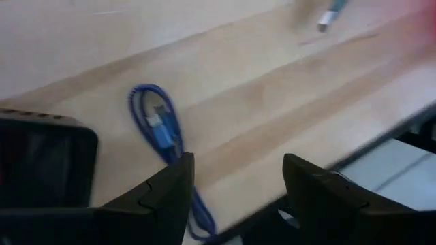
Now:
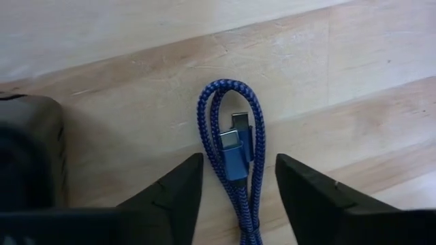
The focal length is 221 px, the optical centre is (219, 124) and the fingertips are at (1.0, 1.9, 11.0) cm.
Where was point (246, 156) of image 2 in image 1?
[170, 132]
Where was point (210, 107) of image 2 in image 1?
[139, 103]
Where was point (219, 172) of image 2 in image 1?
[153, 144]
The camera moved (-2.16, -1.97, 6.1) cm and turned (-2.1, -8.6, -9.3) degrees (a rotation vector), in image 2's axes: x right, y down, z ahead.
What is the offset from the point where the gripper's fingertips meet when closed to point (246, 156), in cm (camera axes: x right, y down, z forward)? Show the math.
In image 1: (170, 132)
Lens distortion: small
Without the rotation = (170, 132) rotated by (2.1, 8.6, 9.3) degrees = (204, 119)
Parallax in x = 204 − 246 = -42 px
Pixels from centre = 204 − 219 = -15 px
Depth = (focal length × move right − pixels from centre × move ahead) ÷ parallax = (221 × (-2.16) − (-15) × 6.1) ÷ (-42) = (-477.36 − (-91.5)) ÷ (-42) = -385.86 ÷ (-42) = 9.2 cm
Right of the camera = (x − centre x) × depth ÷ focal length = (246 − 219) × 9.2 ÷ 221 = 1.1 cm
Down from the camera = (y − centre y) × depth ÷ focal length = (156 − 124) × 9.2 ÷ 221 = 1.3 cm
Offset = (right, down, depth) − fingertips = (1.1, 1.3, 9.2) − (1.0, 1.9, 11.0) = (0.1, -0.6, -1.8) cm
If I closed now, would that point be between the fingertips? maybe
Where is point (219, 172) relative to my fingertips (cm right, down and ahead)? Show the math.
In image 1: (153, 144)
Lens distortion: small
Without the rotation = (153, 144) rotated by (2.1, 8.6, 9.3) degrees = (186, 127)
Parallax in y = 127 − 172 = -45 px
Pixels from centre = 127 − 124 = 3 px
Depth = (focal length × move down − pixels from centre × move ahead) ÷ parallax = (221 × (-1.97) − 3 × 6.1) ÷ (-45) = (-435.37 − 18.3) ÷ (-45) = -453.67 ÷ (-45) = 10.1 cm
Right of the camera = (x − centre x) × depth ÷ focal length = (219 − 219) × 10.1 ÷ 221 = 0.0 cm
Down from the camera = (y − centre y) × depth ÷ focal length = (172 − 124) × 10.1 ÷ 221 = 2.2 cm
Offset = (right, down, depth) − fingertips = (0.0, 2.2, 10.1) − (1.0, 1.9, 11.0) = (-1.0, 0.3, -0.9) cm
If I closed now, would that point be between the fingertips? yes
